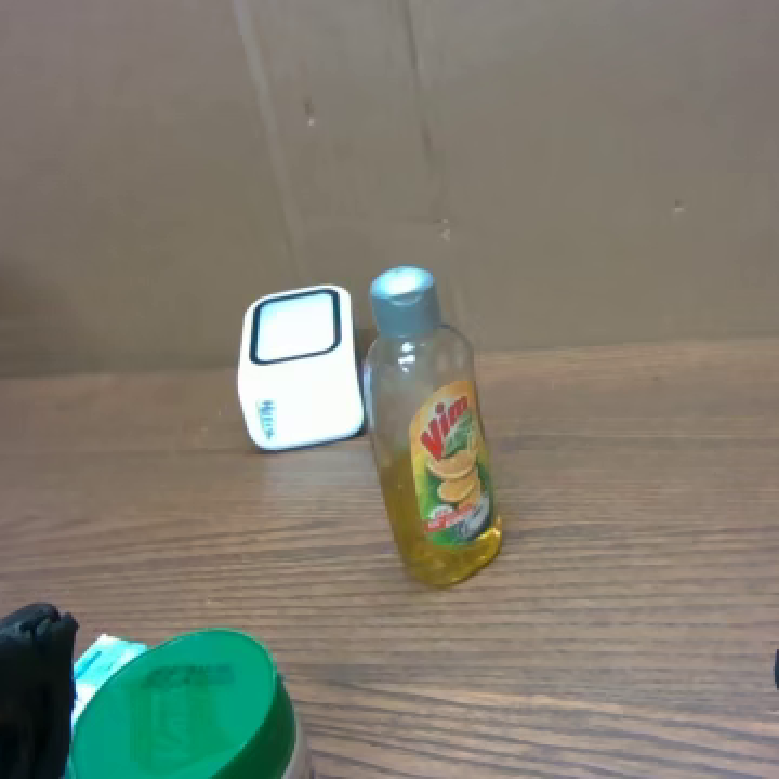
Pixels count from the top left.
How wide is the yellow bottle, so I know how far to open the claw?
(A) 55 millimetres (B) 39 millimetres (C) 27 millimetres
A
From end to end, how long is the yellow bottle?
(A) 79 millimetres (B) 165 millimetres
B
